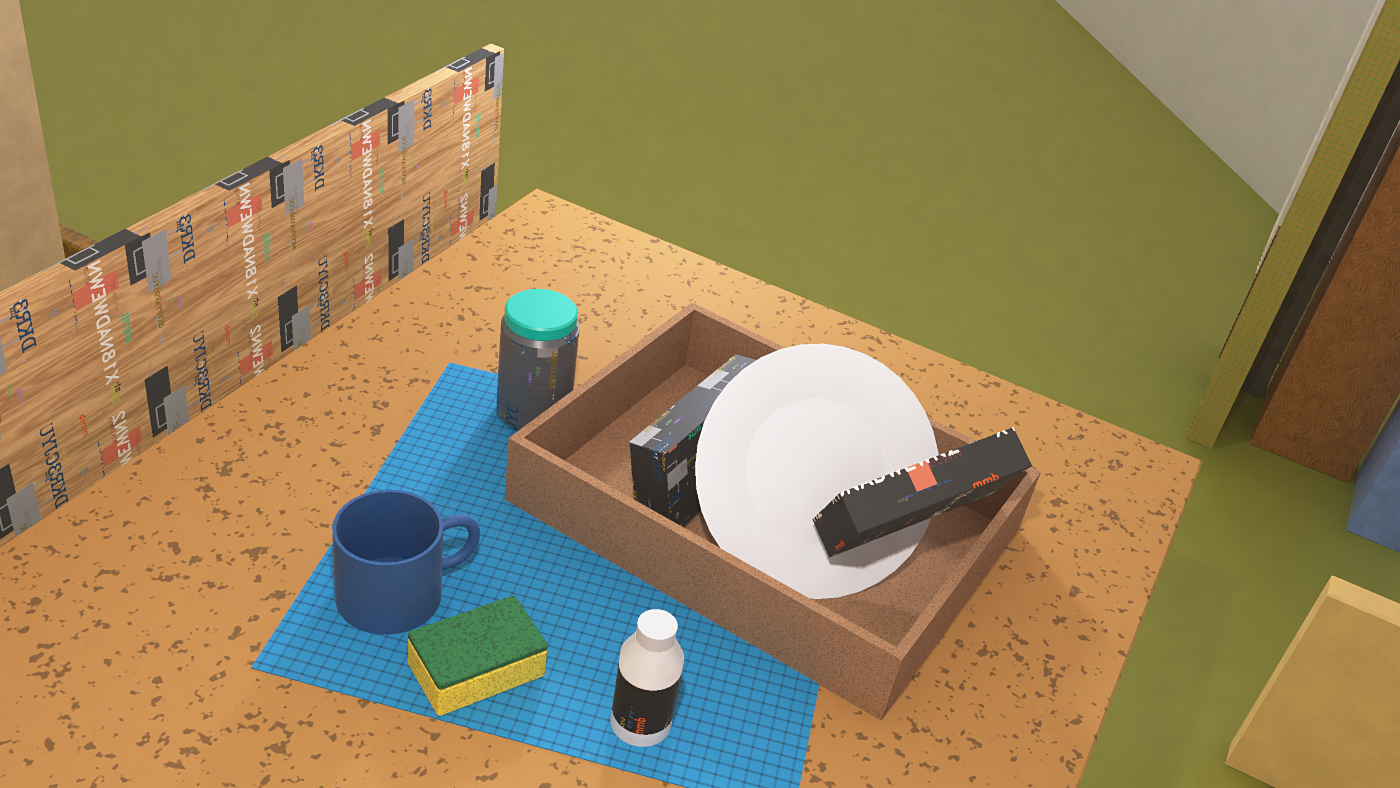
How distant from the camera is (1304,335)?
2.839 meters

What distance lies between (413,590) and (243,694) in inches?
5.90

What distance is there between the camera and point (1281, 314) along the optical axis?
10.004 ft

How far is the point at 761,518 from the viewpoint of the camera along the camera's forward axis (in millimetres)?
1211

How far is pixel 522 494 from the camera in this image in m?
1.237

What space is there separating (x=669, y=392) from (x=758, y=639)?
34.8 cm

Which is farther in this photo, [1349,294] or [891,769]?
[1349,294]

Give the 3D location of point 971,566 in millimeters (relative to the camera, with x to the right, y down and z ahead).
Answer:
(234, 149, 1161)

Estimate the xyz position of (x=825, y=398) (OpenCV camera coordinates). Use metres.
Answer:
(0.115, 0.004, 1.231)

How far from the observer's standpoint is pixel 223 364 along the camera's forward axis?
1.404m

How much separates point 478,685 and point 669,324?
467 millimetres

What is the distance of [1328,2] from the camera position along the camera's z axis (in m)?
3.727

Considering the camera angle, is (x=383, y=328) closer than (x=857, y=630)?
No

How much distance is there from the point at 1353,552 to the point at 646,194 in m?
1.874

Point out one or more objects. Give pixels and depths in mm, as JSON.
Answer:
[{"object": "sponge", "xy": [476, 654], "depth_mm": 1057}, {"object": "plate", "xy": [803, 458], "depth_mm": 1223}]

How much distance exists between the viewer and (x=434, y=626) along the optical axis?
107.4cm

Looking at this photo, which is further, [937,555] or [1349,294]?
[1349,294]

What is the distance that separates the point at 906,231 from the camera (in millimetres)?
3571
